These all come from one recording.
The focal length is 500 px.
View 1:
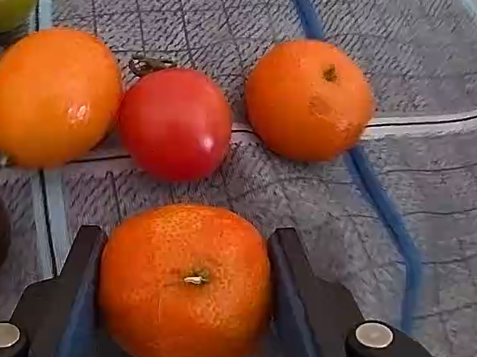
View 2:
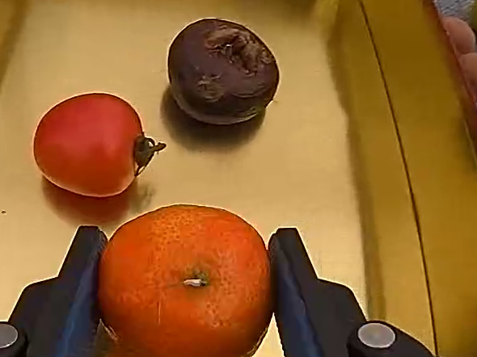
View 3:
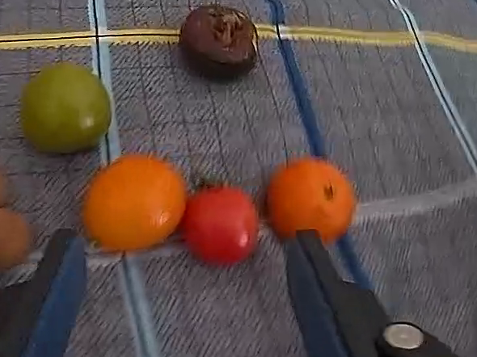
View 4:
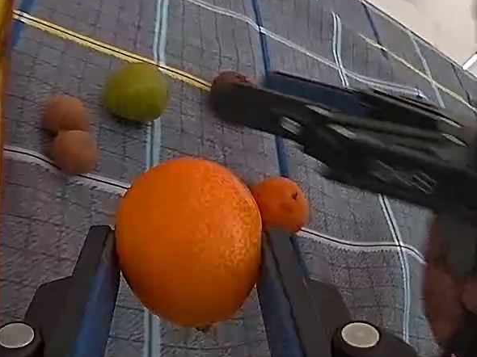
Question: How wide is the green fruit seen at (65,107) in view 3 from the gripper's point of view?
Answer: 3.8 centimetres

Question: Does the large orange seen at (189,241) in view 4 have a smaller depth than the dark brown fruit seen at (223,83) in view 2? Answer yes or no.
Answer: yes

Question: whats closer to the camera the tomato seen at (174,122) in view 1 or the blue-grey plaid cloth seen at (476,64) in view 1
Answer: the tomato

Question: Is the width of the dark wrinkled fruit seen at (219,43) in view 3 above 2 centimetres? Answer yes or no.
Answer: yes

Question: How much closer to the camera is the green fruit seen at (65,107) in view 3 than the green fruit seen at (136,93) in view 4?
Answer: 10.1 centimetres

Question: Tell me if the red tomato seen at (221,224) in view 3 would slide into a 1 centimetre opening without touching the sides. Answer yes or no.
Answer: no

